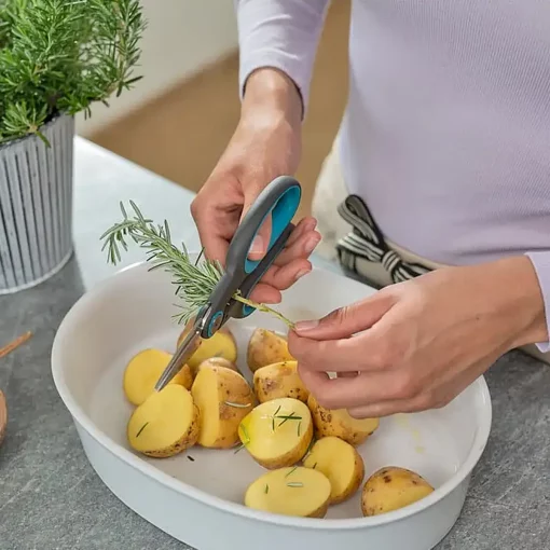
Q1. How far should the jaws open to grab the yellow potato half seen at (221, 404) (centimeters)? Tell me briefly.
A1. The yellow potato half seen at (221, 404): about 4.1 cm.

Q2. What is the longest measurement of the halved potato seen at (290, 493) (centimeters)? Tell me briefly.
A2. Around 5.7 cm long.

Q3. Depth reading at the yellow potato half seen at (221, 404) (centimeters)? Answer in a sentence.
A3. The yellow potato half seen at (221, 404) sits about 90.0 cm away.

Q4. Actual length of the rosemary sprig seen at (172, 263), please. (Unit: centimeters) Tell me briefly.
A4. Maybe 14.7 cm.

